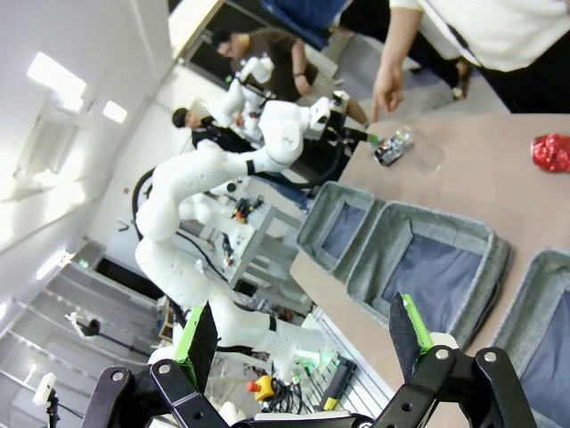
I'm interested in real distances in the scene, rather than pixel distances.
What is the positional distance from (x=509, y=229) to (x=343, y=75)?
14.818ft

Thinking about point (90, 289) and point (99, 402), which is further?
point (90, 289)

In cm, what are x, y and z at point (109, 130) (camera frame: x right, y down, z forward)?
(-265.0, -138.9, 434.1)

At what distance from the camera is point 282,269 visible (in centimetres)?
245.5

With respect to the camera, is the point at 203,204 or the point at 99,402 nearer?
the point at 99,402

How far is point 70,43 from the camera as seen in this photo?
1.991 metres

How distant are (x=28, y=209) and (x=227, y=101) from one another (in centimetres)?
238.3

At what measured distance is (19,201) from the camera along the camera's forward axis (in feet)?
7.610

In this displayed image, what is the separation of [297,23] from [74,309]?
4356 mm

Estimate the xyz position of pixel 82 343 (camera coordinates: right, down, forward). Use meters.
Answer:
(-2.557, 1.534, 3.375)

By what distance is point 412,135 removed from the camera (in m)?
0.832

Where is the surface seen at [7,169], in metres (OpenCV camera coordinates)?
(-2.237, -0.423, 1.921)

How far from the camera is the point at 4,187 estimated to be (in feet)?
6.445

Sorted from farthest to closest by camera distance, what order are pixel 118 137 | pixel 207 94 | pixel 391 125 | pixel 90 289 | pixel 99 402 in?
pixel 207 94, pixel 118 137, pixel 90 289, pixel 391 125, pixel 99 402

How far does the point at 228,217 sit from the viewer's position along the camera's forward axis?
221.5 centimetres

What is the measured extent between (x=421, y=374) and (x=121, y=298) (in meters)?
5.488

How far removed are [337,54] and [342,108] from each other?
15.728 ft

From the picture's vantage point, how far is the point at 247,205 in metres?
2.472

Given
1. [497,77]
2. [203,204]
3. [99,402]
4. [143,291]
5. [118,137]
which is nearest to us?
[99,402]

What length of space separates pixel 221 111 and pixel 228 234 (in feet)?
2.720

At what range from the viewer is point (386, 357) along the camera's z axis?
0.579 meters

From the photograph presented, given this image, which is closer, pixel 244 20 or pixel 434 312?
pixel 434 312

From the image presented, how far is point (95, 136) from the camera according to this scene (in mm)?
3843
